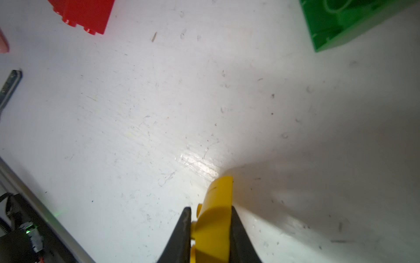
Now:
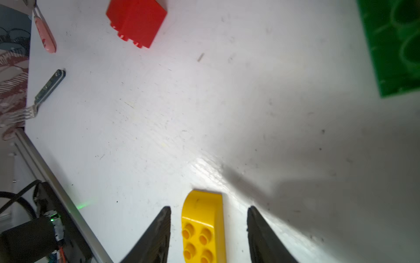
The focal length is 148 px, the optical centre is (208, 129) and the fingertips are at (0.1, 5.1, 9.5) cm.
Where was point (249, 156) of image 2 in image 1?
[210, 132]
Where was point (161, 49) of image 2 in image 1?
[115, 34]
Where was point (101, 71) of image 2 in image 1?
[59, 65]
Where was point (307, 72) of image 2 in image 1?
[253, 37]
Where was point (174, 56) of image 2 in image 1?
[129, 39]
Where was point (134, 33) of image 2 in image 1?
[83, 18]
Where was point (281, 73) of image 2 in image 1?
[230, 42]
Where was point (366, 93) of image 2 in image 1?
[304, 51]
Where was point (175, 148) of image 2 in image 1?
[141, 136]
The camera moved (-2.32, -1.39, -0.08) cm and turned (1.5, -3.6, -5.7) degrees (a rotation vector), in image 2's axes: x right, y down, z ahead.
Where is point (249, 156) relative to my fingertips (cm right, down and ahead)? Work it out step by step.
Same point in image 1: (210, 132)
Lens distortion: small
With the camera's turn undone = (210, 132) rotated by (-1.5, 3.6, 5.7) degrees = (219, 137)
Shift in x = 219 - 249 = -30 px
Pixels from centre = 219 - 208 = 11 px
Depth = (focal length · move right - pixels from centre · move ahead) / shift = (148 · (-2.32) - 11 · (-0.08)) / (-30) = (-343.36 - (-0.88)) / (-30) = -342.48 / (-30) = 11.4 cm
Right of the camera ≈ 3.1 cm
Down from the camera ≈ 1.9 cm
Offset = (right, down, depth) - fingertips = (3.1, 1.9, 11.4) - (0.1, 5.1, 9.5) = (3.0, -3.2, 1.9) cm
If I closed now, would that point be between the fingertips? no
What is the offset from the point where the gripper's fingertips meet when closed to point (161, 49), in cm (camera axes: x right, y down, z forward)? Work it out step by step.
Same point in image 1: (115, 34)
Lens distortion: small
With the camera's turn undone = (115, 34) rotated by (-1.5, 3.6, 5.7) degrees = (138, 35)
Shift in x = 138 - 161 = -23 px
Pixels from centre = 138 - 208 = -70 px
Depth = (focal length · move right - pixels from centre · move ahead) / shift = (148 · (-2.32) - (-70) · (-0.08)) / (-23) = (-343.36 - 5.6) / (-23) = -348.96 / (-23) = 15.2 cm
Right of the camera ≈ -4.9 cm
Down from the camera ≈ -7.7 cm
Offset = (right, down, depth) - fingertips = (-4.9, -7.7, 15.2) - (0.1, 5.1, 9.5) = (-5.0, -12.8, 5.7) cm
If I closed now, would that point be between the fingertips? no
